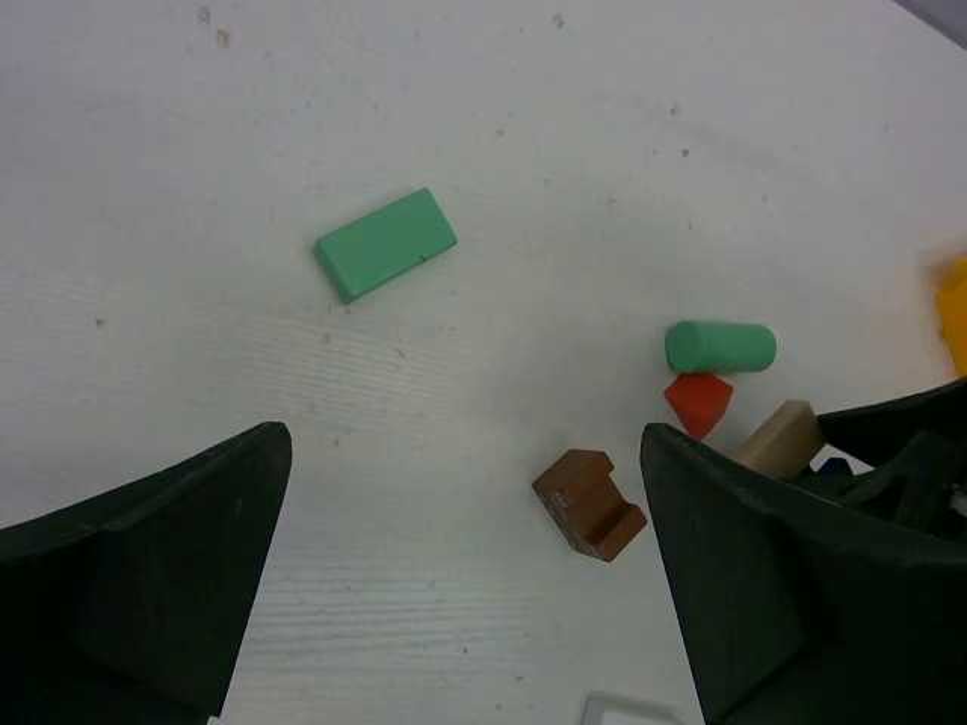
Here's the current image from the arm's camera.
<question>Relative to the green block @ [367, 252], tell me if the brown notched wooden block @ [576, 490] is right or left in the image.</question>
<answer>Right</answer>
<question>Which way sideways should the cylinder move so that it sits halfway across the photo horizontally?</question>
<answer>Left</answer>
<question>Up or down in the image: which way must the brown notched wooden block @ [576, 490] move to reach the green block @ [367, 252]?</question>
<answer>Up</answer>
